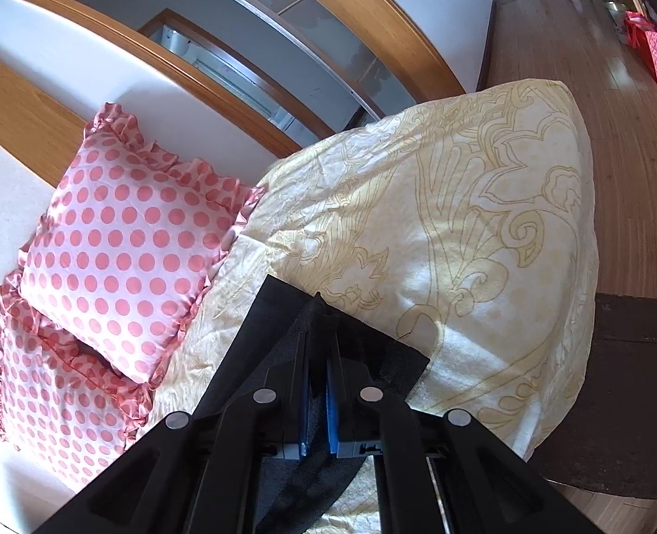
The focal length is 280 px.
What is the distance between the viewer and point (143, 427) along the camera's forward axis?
0.364 metres

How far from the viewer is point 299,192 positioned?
332 mm

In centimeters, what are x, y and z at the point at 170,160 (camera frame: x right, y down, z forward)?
(-31.2, -21.4, 47.3)

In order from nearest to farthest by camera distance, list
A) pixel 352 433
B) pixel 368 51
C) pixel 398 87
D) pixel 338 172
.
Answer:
pixel 352 433, pixel 338 172, pixel 368 51, pixel 398 87

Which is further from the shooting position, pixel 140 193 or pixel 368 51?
pixel 368 51

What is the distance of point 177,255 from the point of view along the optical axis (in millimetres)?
398

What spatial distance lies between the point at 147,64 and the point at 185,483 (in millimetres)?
767

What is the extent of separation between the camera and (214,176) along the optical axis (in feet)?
1.617

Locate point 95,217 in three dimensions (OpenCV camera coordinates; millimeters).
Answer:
(-378, -82, 342)

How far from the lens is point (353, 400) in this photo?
0.248ft

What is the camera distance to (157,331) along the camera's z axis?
15.82 inches

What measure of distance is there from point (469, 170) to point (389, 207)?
0.063 meters

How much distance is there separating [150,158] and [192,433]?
21.62 inches

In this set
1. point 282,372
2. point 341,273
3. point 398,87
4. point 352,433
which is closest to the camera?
point 352,433

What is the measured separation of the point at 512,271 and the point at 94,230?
520 mm

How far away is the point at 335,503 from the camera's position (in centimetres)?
10.6

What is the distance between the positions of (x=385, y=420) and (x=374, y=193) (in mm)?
182

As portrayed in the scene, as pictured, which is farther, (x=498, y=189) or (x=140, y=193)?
(x=140, y=193)

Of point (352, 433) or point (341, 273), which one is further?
point (341, 273)

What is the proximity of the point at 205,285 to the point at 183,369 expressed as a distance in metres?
0.143

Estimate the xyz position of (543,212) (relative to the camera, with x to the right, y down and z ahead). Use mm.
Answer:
(105, -27, 107)

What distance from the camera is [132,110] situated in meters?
0.446

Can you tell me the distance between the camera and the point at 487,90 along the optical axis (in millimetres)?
172
